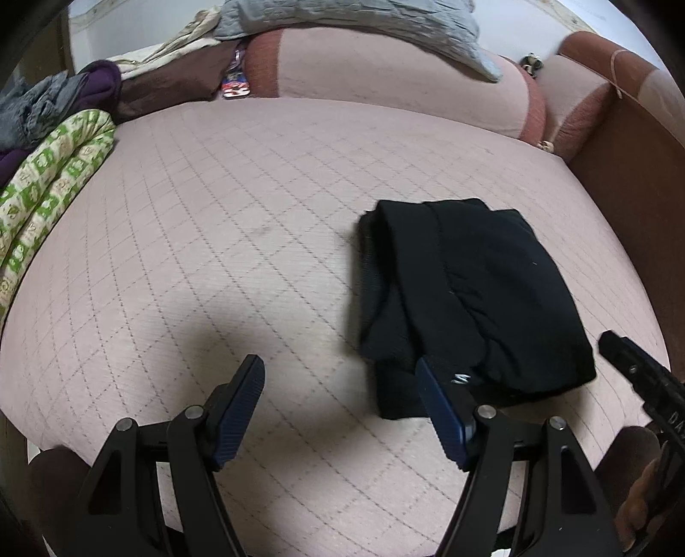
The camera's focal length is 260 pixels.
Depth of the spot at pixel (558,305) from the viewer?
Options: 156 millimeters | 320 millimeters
156 millimeters
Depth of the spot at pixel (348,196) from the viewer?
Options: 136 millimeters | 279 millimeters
279 millimeters
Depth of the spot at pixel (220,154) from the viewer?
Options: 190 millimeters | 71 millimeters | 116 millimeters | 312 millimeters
312 millimeters
